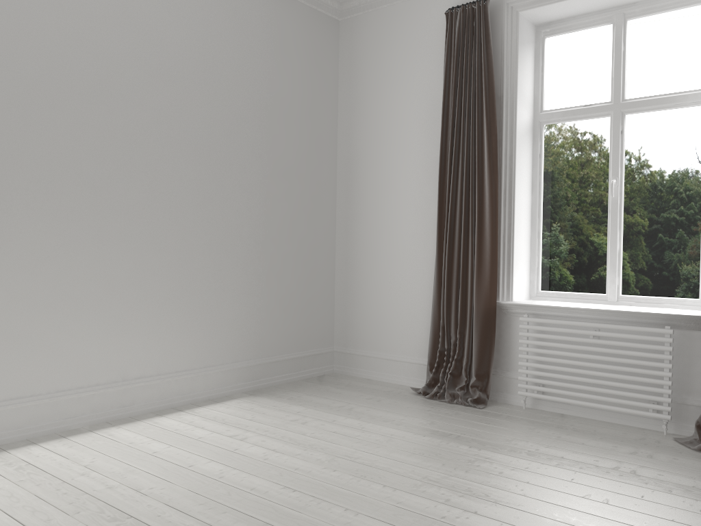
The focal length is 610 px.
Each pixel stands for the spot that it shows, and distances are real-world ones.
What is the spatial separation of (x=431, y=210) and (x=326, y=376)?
156cm

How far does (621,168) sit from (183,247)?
9.40 feet

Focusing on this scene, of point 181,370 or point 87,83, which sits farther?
point 181,370

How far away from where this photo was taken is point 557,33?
4.19 meters

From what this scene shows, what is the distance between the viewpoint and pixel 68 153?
327 cm

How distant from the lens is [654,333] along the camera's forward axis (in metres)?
3.50

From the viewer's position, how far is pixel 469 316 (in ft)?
13.3

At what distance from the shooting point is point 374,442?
3.17m

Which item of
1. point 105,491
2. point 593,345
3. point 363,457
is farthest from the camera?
point 593,345

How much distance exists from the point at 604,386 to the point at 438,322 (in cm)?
115

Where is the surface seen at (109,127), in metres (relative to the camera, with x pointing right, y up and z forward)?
(-1.37, 0.77, 3.45)

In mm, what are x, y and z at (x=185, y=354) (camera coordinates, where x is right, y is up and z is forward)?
(-1054, -585, 3887)

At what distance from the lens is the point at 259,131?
433 cm

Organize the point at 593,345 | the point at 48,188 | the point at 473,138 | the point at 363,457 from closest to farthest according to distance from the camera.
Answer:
the point at 363,457 < the point at 48,188 < the point at 593,345 < the point at 473,138

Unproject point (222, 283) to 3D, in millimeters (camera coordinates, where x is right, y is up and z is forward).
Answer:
(-867, -136, 4102)

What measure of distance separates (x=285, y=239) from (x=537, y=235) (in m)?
1.82

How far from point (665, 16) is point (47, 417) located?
4.31 metres

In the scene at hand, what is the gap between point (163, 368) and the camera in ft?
12.3

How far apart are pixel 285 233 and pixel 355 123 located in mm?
1091

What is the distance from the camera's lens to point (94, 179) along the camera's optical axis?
11.1ft

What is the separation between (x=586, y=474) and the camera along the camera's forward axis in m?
2.75

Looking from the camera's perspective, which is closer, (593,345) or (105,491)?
(105,491)

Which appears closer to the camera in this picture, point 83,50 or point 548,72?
point 83,50
